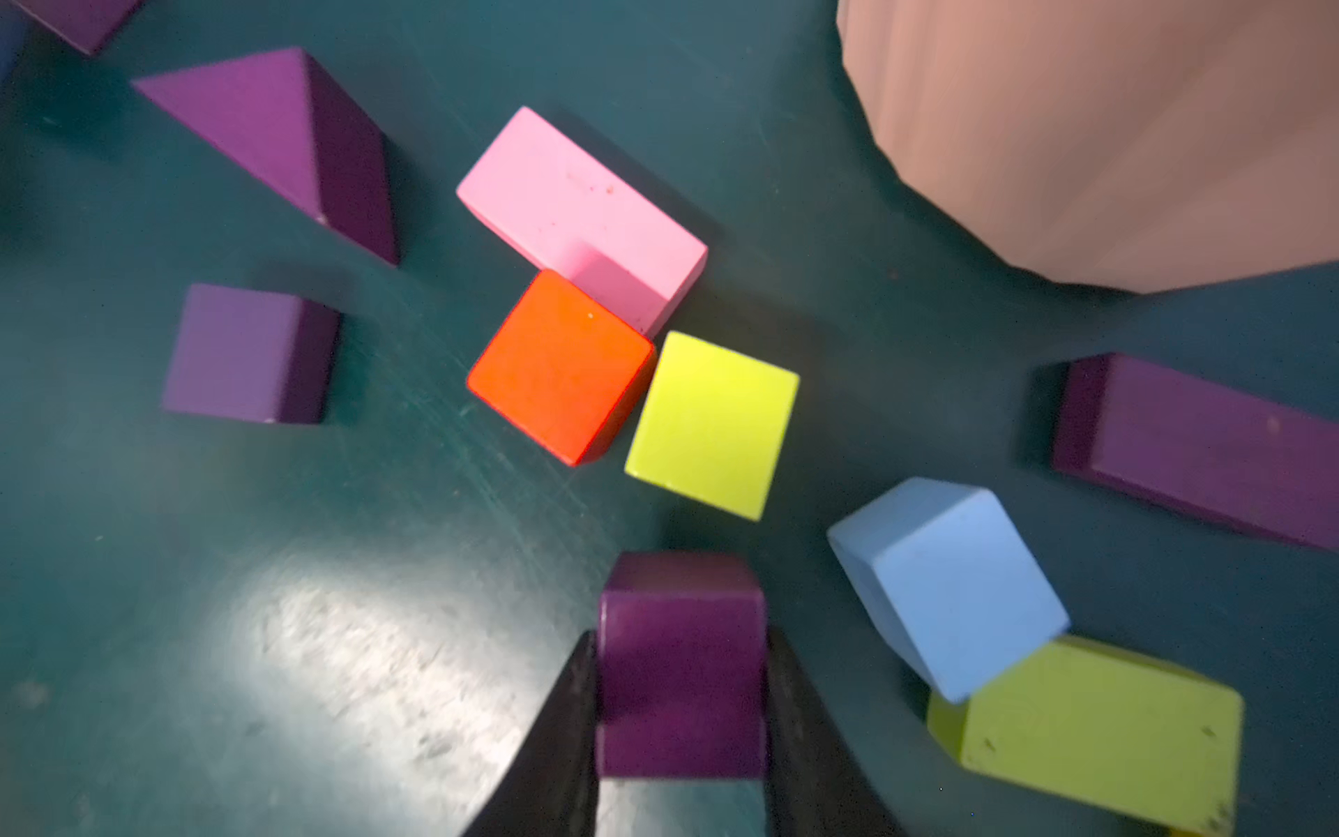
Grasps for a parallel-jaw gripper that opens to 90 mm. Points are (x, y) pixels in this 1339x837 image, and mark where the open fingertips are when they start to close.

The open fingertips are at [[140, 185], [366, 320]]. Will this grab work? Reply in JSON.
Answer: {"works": false, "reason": "slips"}

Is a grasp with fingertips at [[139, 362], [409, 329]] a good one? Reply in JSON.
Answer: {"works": true}

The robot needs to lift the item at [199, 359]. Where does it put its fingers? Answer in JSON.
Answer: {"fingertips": [[250, 464], [290, 262]]}

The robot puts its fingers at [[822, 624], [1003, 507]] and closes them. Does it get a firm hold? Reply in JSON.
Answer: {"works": true}

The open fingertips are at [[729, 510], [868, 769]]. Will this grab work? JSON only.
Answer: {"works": false, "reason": "misses"}

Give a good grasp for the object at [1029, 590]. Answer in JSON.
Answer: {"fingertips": [[827, 418], [1009, 718]]}

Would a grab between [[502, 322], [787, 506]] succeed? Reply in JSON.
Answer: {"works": true}

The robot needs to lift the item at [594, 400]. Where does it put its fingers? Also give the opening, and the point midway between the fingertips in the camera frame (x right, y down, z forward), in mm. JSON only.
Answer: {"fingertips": [[597, 517], [675, 304]], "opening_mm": 54, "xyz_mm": [-8, 3, 119]}

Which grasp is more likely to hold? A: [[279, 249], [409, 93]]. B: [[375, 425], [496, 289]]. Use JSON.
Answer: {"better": "A", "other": "misses"}

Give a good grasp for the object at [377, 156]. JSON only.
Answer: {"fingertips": [[280, 246], [398, 84]]}

